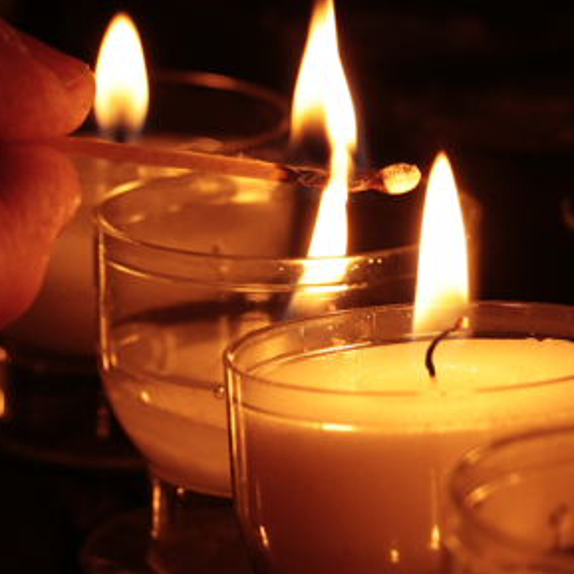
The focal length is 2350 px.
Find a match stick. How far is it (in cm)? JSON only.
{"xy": [237, 165], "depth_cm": 27.9}
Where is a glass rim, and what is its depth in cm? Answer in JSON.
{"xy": [447, 392], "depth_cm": 24.7}
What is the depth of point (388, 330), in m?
0.273
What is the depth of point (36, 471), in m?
0.351
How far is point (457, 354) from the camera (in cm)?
26.8
